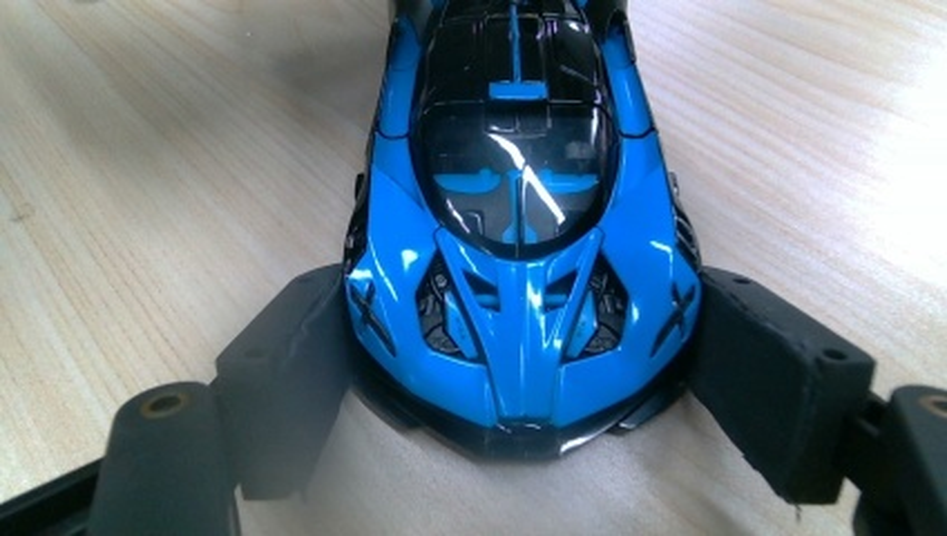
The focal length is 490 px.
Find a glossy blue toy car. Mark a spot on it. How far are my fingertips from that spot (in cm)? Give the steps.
Where the fingertips would meet: at (511, 295), depth ~ 11.2 cm
Glossy blue toy car: at (523, 257), depth ~ 9.2 cm
Ahead = object depth - fingertip depth = 9.2 - 11.2 = -2.0 cm
Right of the fingertips ~ 0.1 cm
Down from the fingertips ~ -0.8 cm
Distance = sqrt(ahead**2 + right**2 + down**2) = sqrt((-2.0)**2 + 0.1**2 + (-0.8)**2) = 2.2 cm
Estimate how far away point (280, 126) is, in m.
0.141
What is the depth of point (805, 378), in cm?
6.2
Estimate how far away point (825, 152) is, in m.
0.134
